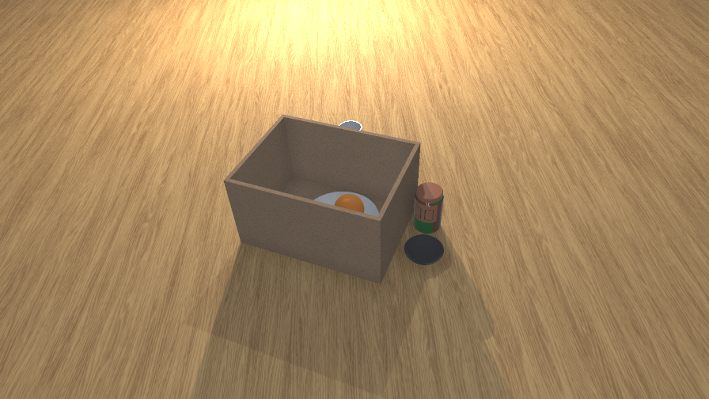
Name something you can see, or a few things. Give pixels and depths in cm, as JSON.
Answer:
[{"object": "bowl", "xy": [423, 249], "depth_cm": 131.8}, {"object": "jar", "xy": [428, 207], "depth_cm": 129.2}]

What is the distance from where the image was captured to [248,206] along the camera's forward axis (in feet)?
4.089

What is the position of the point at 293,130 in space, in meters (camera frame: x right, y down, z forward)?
(-0.170, -0.194, 1.426)

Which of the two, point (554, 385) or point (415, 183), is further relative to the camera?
point (415, 183)

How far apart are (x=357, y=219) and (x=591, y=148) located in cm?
90.9

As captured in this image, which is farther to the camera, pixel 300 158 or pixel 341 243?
pixel 300 158

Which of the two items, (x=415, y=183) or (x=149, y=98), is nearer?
(x=415, y=183)

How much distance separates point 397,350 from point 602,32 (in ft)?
5.856

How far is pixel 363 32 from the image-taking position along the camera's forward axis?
2.280 m

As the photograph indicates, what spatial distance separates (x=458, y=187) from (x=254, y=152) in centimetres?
60.2

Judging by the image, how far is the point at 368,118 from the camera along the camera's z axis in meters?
1.777

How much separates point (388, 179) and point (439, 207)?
17.9cm

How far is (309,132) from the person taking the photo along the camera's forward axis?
1409 millimetres

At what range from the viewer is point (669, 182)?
58.09 inches

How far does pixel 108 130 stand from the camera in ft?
5.857

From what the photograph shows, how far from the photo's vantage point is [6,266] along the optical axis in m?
1.337

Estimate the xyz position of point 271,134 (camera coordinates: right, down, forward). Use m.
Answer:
(-0.224, -0.175, 1.361)

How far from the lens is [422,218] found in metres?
1.323
